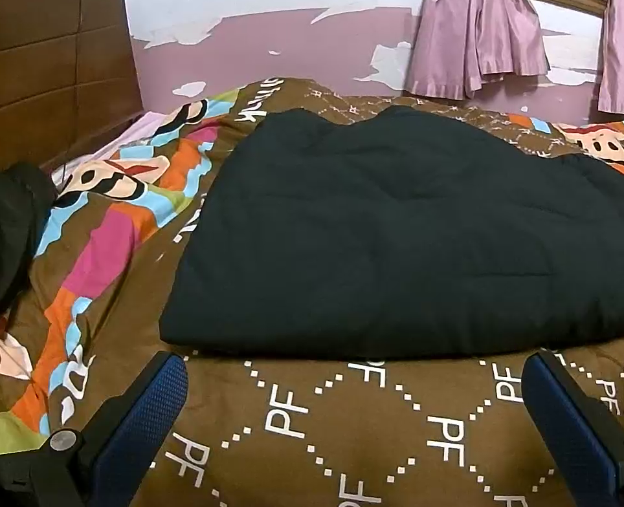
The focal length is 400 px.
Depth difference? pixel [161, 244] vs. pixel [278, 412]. 27.1 cm
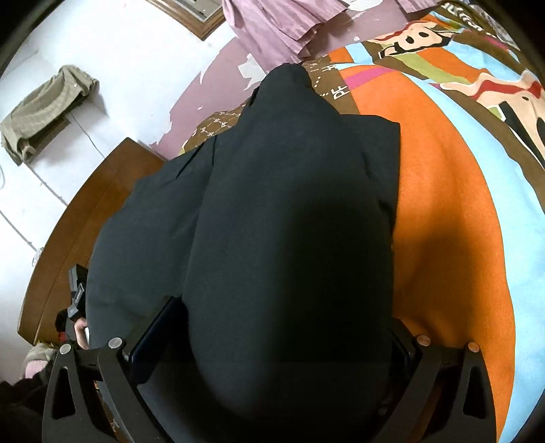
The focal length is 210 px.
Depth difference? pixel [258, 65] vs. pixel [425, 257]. 67.5 cm
